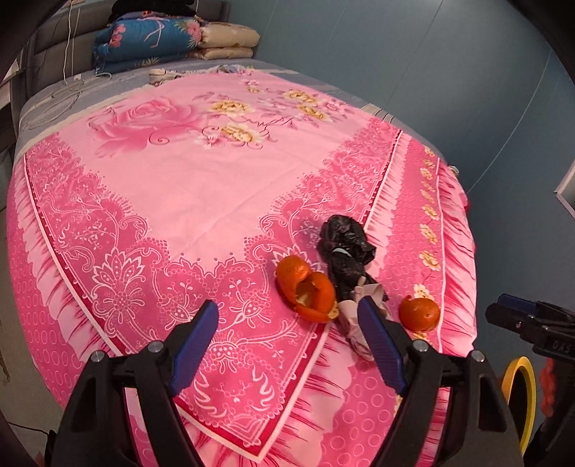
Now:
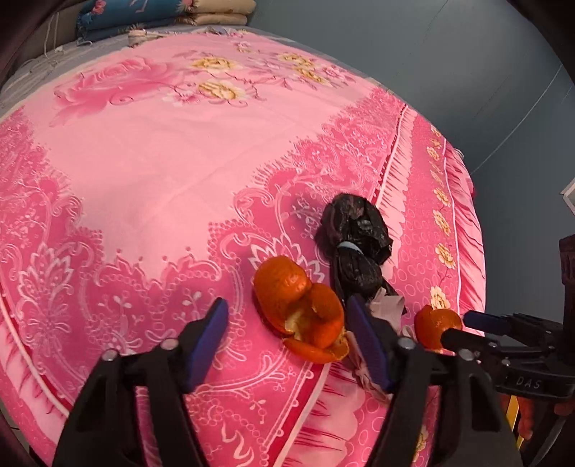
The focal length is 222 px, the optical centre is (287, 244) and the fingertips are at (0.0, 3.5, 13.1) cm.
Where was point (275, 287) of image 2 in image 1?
[289, 273]
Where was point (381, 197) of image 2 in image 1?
[371, 217]
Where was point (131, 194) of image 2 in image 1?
[184, 217]
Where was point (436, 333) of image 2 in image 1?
[415, 316]
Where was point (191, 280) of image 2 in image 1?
[234, 272]
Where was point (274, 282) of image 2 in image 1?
[288, 270]
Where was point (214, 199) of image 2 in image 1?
[246, 222]
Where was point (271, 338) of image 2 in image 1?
[287, 310]
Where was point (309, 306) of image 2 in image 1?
[310, 283]
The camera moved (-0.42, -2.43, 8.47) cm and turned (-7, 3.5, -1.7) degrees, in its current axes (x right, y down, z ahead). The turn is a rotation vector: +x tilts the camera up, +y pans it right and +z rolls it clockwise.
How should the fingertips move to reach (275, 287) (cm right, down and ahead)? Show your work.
In image 1: (289, 273)
Lens distortion: small
Corrected for the turn = (289, 273) rotated by (7, -3.5, 1.7) degrees = (275, 246)
Disparity in y = 246 − 287 = -41 px
Pixels from centre = 246 − 244 = 2 px
Depth = (focal length × move down − pixels from centre × move ahead) / disparity = (222 × (-2.43) − 2 × 8.47) / (-41) = (-539.46 − 16.94) / (-41) = -556.4 / (-41) = 13.6 cm
Right of the camera = (x − centre x) × depth / focal length = (275 − 287) × 13.6 / 222 = -0.7 cm
Down from the camera = (y − centre y) × depth / focal length = (287 − 244) × 13.6 / 222 = 2.6 cm
From the fingertips = (right, down, depth) − fingertips = (-0.7, 2.6, 13.6) − (0.0, 3.5, 13.1) = (-0.7, -0.9, 0.5) cm
If I closed now, would that point be between the fingertips? maybe
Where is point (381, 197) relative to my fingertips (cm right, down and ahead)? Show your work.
In image 1: (371, 217)
Lens distortion: too large to triangulate
Depth by eye ≈ 28.2 cm
Right of the camera ≈ 13.0 cm
Down from the camera ≈ -6.4 cm
From the fingertips = (right, down, depth) − fingertips = (13.0, -6.4, 28.2) − (0.0, 3.5, 13.1) = (13.0, -9.9, 15.1) cm
If I closed now, would that point be between the fingertips? no
